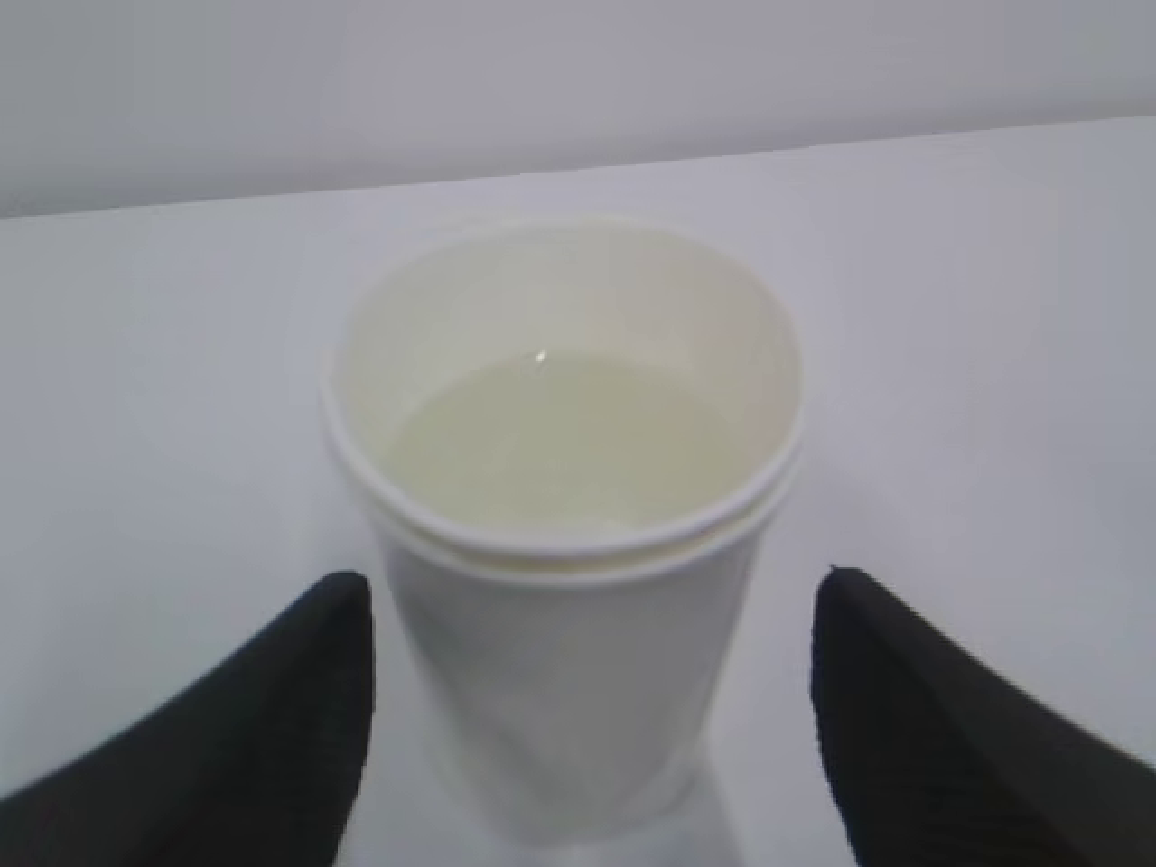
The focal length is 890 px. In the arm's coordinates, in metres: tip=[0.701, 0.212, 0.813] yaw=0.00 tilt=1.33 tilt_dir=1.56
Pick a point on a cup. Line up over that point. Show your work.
Cup: pixel (568, 707)
Spot straight below the gripper: (580, 836)
Offset right in the image: about -0.002 m
Offset up in the image: about 0.024 m
Image right, in the arm's axes = (cos(yaw), sin(yaw)) = (cos(0.00), sin(0.00)) = (1.000, 0.000)
Image up, in the arm's axes = (-sin(yaw), cos(yaw)) = (0.000, 1.000)
Move = offset right * image right + offset up * image up = -0.002 * (1.000, 0.000) + 0.024 * (0.000, 1.000) = (-0.002, 0.024) m
New position = tip + move = (0.701, 0.212) + (-0.002, 0.024) = (0.699, 0.236) m
Length of the move = sqrt((-0.002)^2 + 0.024^2) = 0.024 m
Lined up before the move (within 0.02 m)? 0.024 >= 0.02, so no
